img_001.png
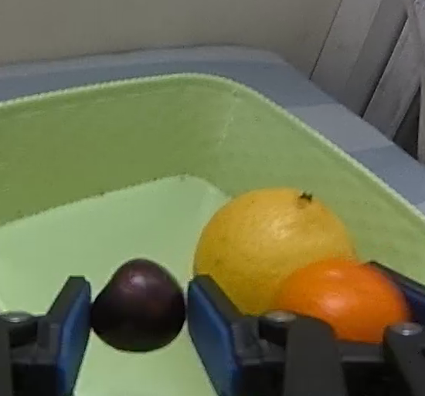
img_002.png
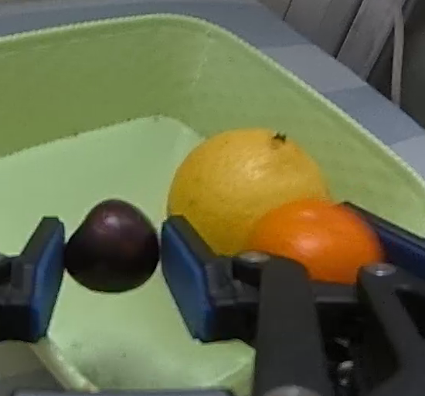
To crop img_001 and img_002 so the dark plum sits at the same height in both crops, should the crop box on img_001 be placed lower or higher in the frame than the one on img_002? Lower.
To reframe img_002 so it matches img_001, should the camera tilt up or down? Up.
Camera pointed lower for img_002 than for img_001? Yes.
